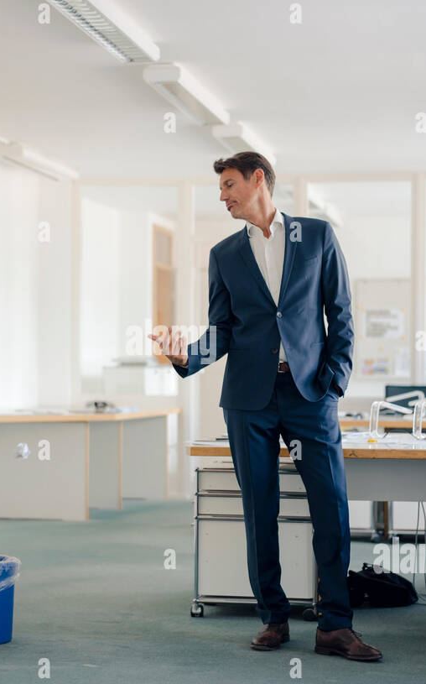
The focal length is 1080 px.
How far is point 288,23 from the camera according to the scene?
576 centimetres

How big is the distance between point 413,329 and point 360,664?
19.9ft

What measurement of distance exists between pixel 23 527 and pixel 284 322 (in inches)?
169

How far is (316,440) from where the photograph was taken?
146 inches

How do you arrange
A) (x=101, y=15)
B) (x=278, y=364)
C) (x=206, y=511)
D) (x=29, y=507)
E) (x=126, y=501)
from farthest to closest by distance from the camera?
(x=126, y=501)
(x=29, y=507)
(x=101, y=15)
(x=206, y=511)
(x=278, y=364)

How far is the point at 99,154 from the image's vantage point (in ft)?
29.8

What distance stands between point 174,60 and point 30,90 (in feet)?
3.64

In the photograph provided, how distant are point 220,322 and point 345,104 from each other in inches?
154

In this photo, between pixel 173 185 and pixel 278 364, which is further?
pixel 173 185

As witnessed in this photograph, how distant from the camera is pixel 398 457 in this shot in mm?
4166

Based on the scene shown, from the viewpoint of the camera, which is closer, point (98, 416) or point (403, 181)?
point (98, 416)

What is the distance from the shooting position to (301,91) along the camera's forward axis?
7071 millimetres

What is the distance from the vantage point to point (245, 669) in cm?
362

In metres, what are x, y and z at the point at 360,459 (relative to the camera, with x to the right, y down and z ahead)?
(0.58, 0.46, 4.27)

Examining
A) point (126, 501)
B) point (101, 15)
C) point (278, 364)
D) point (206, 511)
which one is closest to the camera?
point (278, 364)

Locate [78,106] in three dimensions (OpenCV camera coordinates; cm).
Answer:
(-93, -162, 749)

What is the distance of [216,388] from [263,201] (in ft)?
21.6

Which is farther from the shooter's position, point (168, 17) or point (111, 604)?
point (168, 17)

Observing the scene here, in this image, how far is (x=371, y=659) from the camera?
3.72 meters

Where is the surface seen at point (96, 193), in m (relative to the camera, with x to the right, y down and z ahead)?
(-1.13, -1.43, 10.44)

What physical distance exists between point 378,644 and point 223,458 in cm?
98

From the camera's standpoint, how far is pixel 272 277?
12.6 ft

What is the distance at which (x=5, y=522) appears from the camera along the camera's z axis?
777 centimetres
